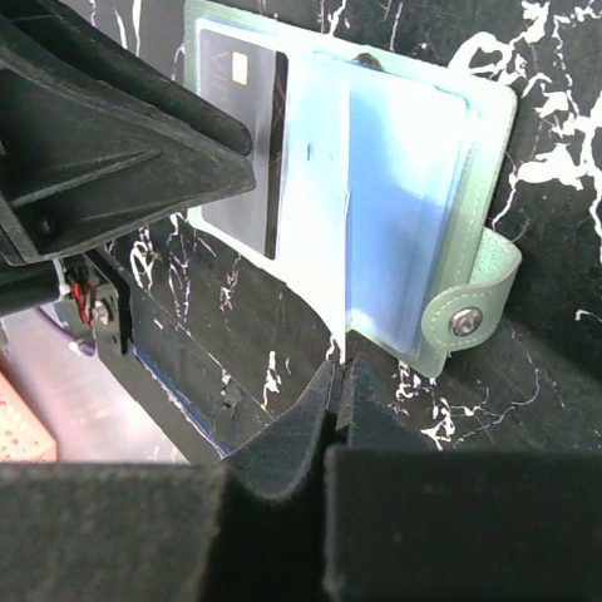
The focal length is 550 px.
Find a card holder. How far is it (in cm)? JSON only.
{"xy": [388, 256], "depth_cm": 19.2}
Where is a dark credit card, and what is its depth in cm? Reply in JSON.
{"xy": [240, 68], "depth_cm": 21.4}
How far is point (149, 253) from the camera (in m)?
0.341
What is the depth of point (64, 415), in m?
0.638
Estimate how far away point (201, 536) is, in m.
0.033
